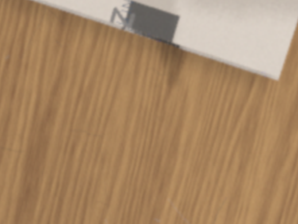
Point (69, 219) has a depth from the camera of 0.22 m.
The direct distance between point (69, 219) and point (297, 107) works out to 0.12 m.
Of point (215, 52) and point (20, 43), the lower depth value goes to point (215, 52).
The distance from the camera to point (27, 135) is 0.22 m.
Measured from the camera, point (82, 217) is 0.22 m away.
